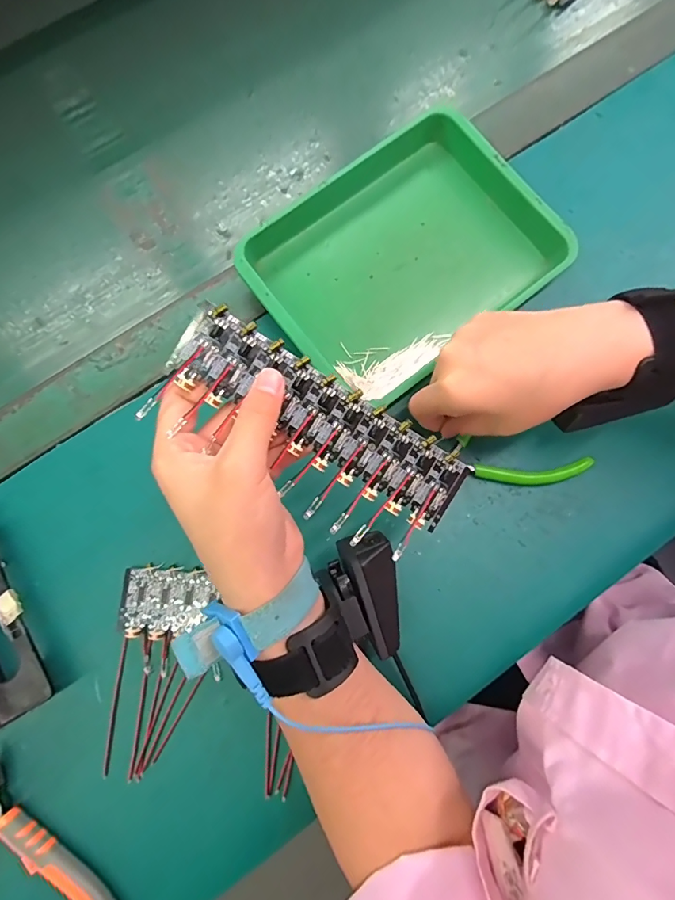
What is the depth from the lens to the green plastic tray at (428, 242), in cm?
34.2
